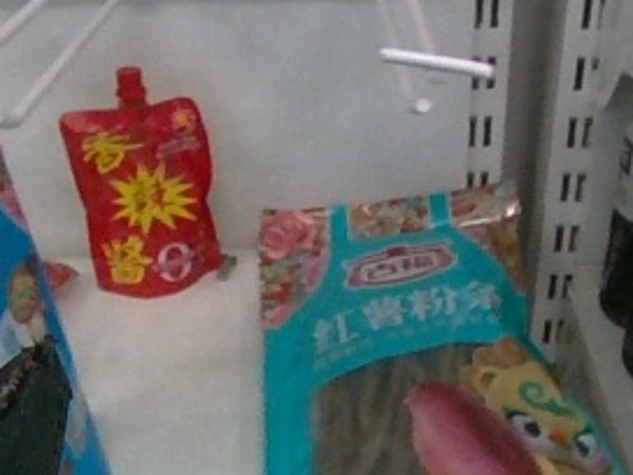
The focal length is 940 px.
<question>How far back is the spot at 489,138 relative to the spot at 478,399, as seen by the camera, in cm? Tell me briefly.</question>
<answer>19.0 cm behind.</answer>
<question>Give the depth of the teal packet at 457,457 relative to the camera. In cm, please. Tell me briefly.</question>
<answer>Depth: 49.8 cm.</answer>
<question>Estimate how far the spot at 429,362 lies from the red pouch at 145,196 in the physical scene. In cm, please. Tell me briefly.</question>
<answer>About 24.2 cm apart.</answer>
<question>Estimate the distance between the camera and the spot at 289,64. In cm, please. Tell me briefly.</question>
<answer>67.4 cm.</answer>
<question>Tell me how far into the scene the red pouch at 145,196 sits, measured from the camera. In cm, please. Tell me briefly.</question>
<answer>Roughly 67.2 cm.</answer>
